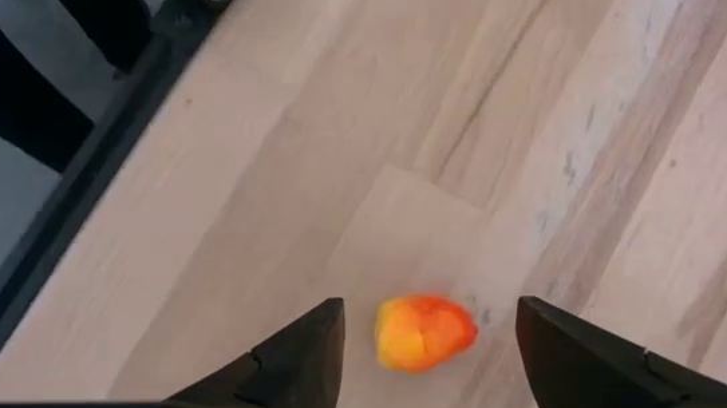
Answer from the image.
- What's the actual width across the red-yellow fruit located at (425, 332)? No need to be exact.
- 1 in
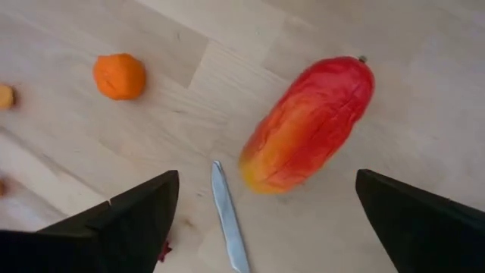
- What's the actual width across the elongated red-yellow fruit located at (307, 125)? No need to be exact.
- 2 in
